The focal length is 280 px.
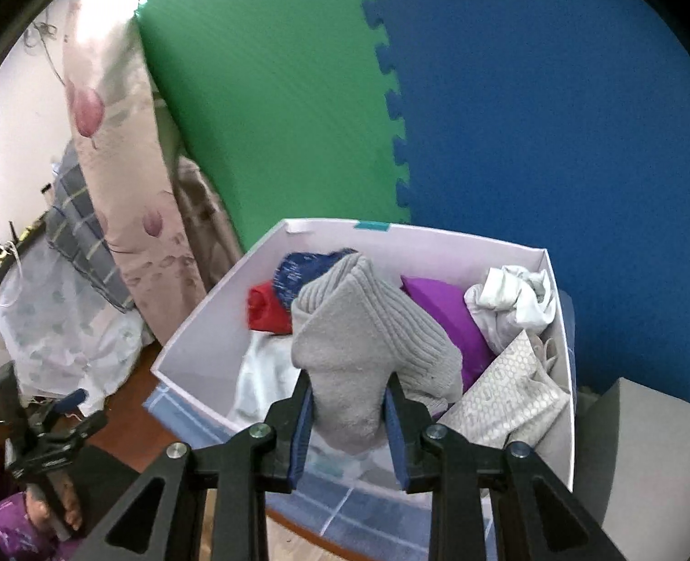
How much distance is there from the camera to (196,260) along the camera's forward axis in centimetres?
73.9

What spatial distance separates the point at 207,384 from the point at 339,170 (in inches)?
15.74

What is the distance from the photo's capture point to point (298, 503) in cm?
18.0

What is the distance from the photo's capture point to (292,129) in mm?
465

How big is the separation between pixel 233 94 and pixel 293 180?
0.810 ft

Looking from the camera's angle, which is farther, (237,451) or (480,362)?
(480,362)

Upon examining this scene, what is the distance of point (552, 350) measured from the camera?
158 mm

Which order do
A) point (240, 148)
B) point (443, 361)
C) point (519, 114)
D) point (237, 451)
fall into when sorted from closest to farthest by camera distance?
point (237, 451), point (443, 361), point (519, 114), point (240, 148)

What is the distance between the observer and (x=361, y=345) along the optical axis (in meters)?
0.106

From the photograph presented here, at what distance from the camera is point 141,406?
78.9 centimetres

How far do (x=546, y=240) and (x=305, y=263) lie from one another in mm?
336

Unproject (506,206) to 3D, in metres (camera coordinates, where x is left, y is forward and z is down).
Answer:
(-0.227, 0.339, -0.109)

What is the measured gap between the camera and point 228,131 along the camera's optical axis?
1.808 feet

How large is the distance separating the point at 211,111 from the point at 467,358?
28.01 inches

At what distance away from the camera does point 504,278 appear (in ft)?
0.669

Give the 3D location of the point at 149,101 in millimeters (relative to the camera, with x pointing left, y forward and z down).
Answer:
(468, 446, -446)

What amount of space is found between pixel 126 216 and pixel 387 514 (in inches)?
31.10

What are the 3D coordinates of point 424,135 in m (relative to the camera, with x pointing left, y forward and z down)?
(-0.112, 0.349, -0.208)

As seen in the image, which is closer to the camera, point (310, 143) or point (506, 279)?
point (506, 279)

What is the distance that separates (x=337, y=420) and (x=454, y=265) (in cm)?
21.1

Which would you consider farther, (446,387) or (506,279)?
(506,279)

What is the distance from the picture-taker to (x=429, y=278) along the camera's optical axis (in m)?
0.288

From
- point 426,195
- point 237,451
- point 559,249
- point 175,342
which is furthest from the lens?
point 426,195
